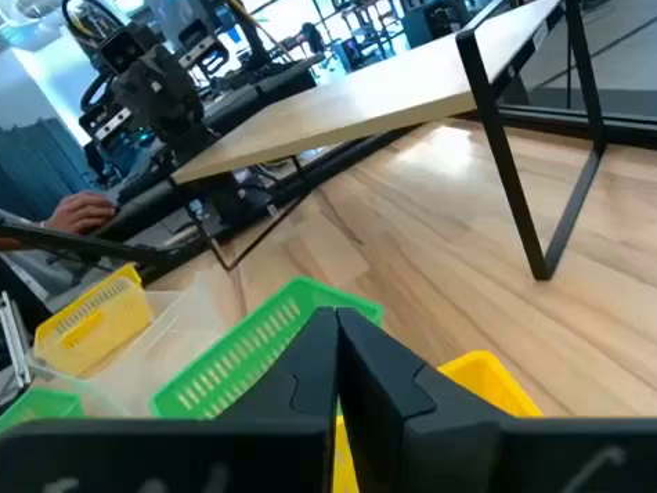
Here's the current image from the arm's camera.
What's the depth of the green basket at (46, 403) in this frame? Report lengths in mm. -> It's 439 millimetres away.
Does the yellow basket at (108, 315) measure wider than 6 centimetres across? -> Yes.
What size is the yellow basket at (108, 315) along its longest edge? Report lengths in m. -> Probably 0.141 metres.
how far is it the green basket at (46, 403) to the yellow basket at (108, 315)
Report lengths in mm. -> Estimated: 149 millimetres.
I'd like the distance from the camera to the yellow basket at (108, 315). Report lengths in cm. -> 57.1 centimetres from the camera.
